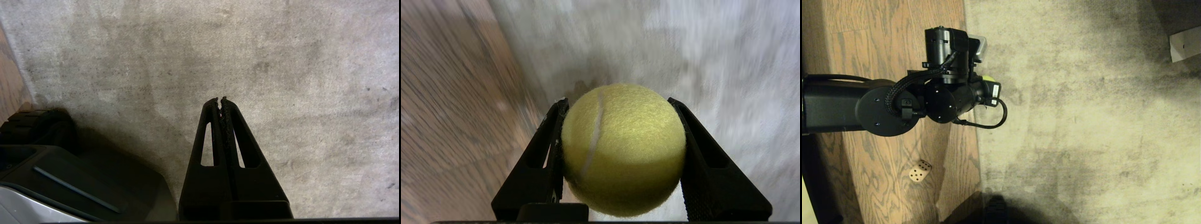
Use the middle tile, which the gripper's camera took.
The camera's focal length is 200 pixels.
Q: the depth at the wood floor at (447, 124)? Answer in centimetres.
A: 19.3 cm
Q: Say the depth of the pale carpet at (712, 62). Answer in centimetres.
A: 22.9 cm
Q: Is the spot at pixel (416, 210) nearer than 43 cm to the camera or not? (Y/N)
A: Y
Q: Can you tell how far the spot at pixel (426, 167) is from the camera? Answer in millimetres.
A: 209 mm
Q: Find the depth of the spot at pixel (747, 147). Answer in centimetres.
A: 32.4 cm
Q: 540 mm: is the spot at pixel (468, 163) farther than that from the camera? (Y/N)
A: N
